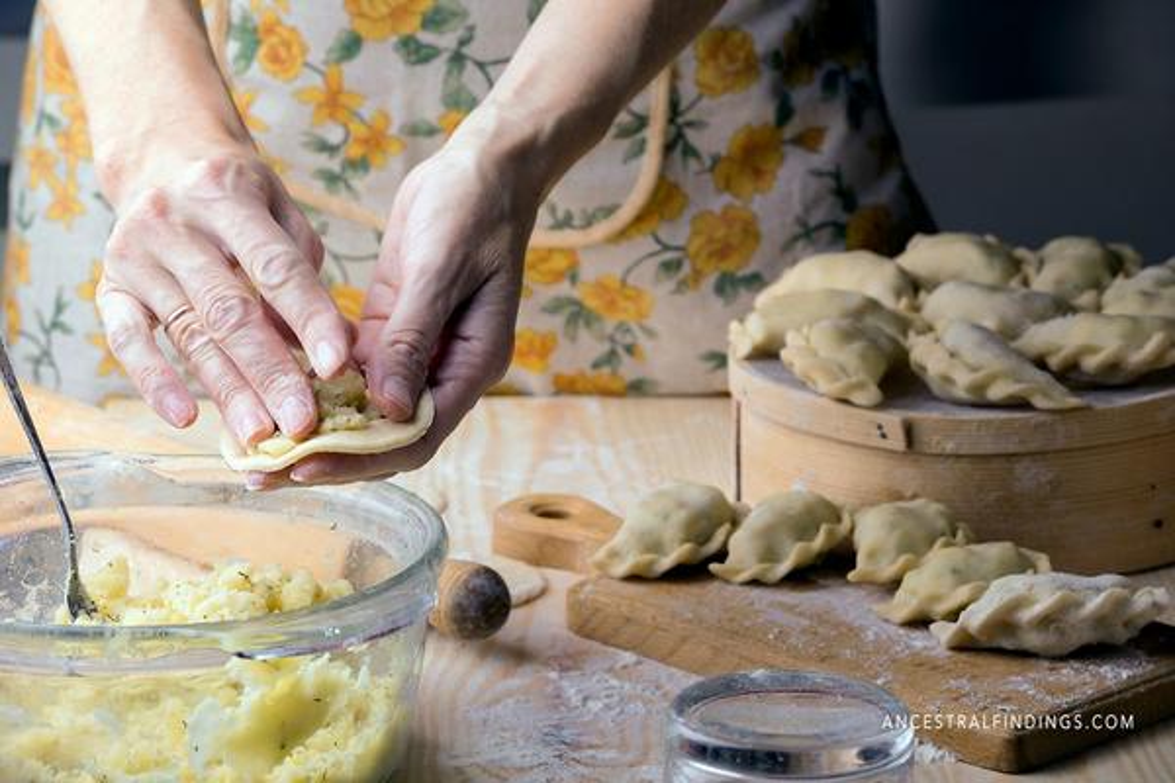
Estimate the distance between the camera and the raw dough circle @ (337,441).
Answer: 1.25 m
The raw dough circle @ (337,441): how long?
Answer: 0.09 m
